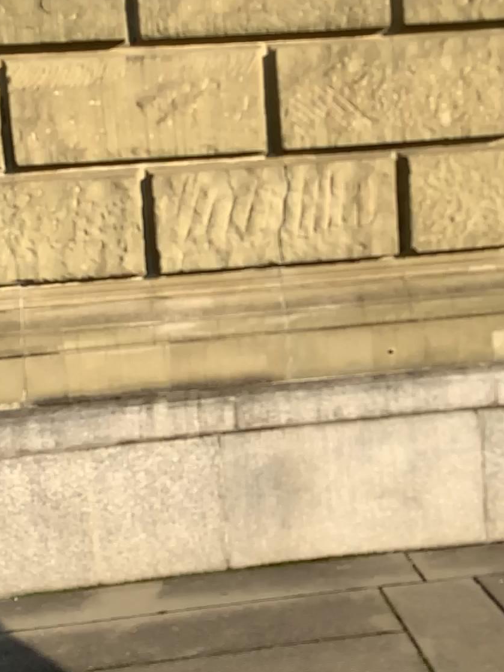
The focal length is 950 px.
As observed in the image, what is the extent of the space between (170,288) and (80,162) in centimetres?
68

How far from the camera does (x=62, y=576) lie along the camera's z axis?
4.14 meters

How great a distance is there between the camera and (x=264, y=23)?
409cm

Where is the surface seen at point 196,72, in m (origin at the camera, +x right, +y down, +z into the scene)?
(-0.24, -1.15, 4.10)

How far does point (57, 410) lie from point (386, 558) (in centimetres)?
157

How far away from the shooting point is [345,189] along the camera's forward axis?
4266 millimetres

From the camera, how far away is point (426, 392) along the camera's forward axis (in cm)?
419

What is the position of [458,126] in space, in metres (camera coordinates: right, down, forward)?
(0.94, -0.96, 4.30)

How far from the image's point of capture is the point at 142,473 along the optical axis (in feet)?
13.4

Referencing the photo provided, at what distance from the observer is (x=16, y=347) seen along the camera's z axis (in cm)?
410

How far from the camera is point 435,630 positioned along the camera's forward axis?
11.4 feet

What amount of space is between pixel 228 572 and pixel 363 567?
58cm

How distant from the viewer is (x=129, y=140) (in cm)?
413

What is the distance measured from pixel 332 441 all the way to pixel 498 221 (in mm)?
1292

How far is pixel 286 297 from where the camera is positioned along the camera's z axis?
4.25 meters

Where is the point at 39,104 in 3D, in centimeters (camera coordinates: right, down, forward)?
(-91, -100, 404)
